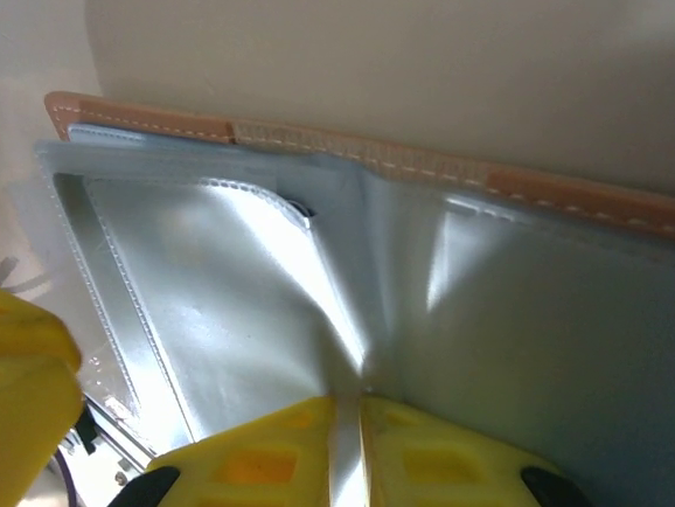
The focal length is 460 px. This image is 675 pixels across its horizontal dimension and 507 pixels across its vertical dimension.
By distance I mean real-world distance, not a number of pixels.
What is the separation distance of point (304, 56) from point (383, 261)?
0.032 meters

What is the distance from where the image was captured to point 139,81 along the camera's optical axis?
0.092 meters

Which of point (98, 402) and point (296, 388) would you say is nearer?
point (296, 388)

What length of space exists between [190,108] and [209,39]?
0.015 meters

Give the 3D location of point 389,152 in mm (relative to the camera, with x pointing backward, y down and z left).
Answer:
(-62, -14, -7)

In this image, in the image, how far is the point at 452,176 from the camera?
0.059 meters

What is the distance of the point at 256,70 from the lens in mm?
72

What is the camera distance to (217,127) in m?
0.082

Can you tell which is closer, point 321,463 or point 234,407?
point 321,463

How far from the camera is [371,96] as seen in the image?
2.43 inches

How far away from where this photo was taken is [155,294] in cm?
11.9

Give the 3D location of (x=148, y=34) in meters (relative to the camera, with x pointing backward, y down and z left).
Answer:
(-0.084, -0.040, 0.035)

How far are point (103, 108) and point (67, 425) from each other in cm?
6.6

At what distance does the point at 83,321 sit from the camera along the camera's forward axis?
19.5 centimetres

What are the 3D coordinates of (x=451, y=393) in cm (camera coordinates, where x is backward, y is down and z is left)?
(-7.7, 2.3, -1.9)

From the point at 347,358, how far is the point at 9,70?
4.85 inches

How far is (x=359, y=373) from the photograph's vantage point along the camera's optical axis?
8.7 cm

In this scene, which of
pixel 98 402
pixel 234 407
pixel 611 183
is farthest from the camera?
pixel 98 402

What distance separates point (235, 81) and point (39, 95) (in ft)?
0.262

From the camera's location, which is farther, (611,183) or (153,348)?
(153,348)

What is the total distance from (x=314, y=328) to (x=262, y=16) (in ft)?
0.177

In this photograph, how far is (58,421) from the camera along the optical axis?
3.41 inches

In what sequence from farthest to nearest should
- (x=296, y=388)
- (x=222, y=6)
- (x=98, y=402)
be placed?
(x=98, y=402), (x=296, y=388), (x=222, y=6)
